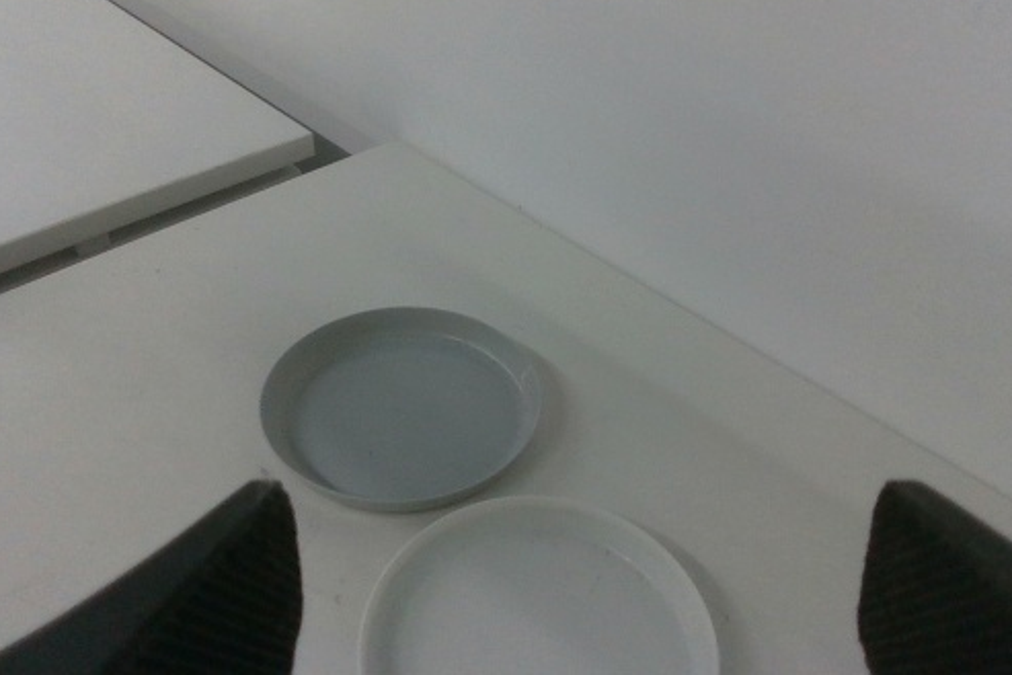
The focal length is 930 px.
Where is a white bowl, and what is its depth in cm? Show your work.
Position in the image: (538, 593)
Edges: (376, 585), (694, 585)
Span in pixels = 694 - 376 = 318 px
Actual span: about 17.8 cm
Distance from the camera = focal length * actual span / span in pixels = 930 * 17.8 / 318 = 52.1 cm
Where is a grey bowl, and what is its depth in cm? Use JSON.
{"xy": [407, 409], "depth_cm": 62.8}
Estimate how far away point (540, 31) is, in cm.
72.6
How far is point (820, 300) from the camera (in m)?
0.648
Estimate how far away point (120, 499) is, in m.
0.560
